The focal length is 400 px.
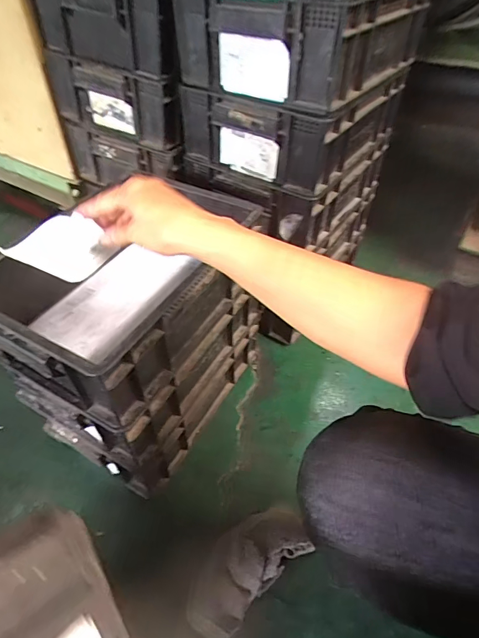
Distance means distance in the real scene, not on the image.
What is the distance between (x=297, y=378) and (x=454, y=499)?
0.503 metres

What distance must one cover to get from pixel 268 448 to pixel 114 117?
627 millimetres

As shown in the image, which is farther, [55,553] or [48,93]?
[48,93]

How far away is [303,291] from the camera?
0.327 metres

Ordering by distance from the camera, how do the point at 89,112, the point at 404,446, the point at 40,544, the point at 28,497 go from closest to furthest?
1. the point at 40,544
2. the point at 404,446
3. the point at 28,497
4. the point at 89,112

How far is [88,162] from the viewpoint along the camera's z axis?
786mm

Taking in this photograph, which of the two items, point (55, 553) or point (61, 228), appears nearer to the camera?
point (55, 553)

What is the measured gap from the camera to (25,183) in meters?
1.025

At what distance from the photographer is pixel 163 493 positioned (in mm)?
626

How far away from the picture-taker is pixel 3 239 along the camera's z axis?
1.375 m

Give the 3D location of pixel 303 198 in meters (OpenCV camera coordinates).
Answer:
(0.093, -0.177, 0.587)

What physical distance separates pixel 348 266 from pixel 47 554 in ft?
0.951

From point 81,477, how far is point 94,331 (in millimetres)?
260

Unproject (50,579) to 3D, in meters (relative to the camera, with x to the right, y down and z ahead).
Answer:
(-0.112, 0.154, 0.244)

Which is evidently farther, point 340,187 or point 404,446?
point 340,187

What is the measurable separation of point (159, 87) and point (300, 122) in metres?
0.240

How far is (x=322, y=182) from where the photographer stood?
602mm

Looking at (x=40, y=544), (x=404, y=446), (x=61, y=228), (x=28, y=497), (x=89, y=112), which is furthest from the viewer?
(x=89, y=112)

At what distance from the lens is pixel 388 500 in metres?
0.263

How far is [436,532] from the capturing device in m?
0.262

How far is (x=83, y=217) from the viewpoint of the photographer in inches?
14.84

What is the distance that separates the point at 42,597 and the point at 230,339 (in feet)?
1.469

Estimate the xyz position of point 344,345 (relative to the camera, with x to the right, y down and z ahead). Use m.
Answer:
(0.086, 0.021, 0.332)
